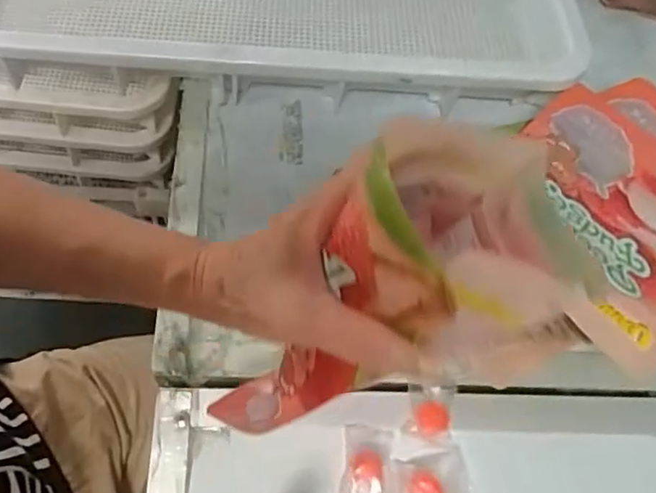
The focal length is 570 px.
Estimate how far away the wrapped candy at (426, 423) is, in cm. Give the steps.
Edges: (426, 386), (426, 453)
Physical size ≈ 4.5 cm
Apparent size = 453 - 386 = 67 px
Depth = focal length * physical size / apparent size = 570 * 4.5 / 67 = 38.3 cm
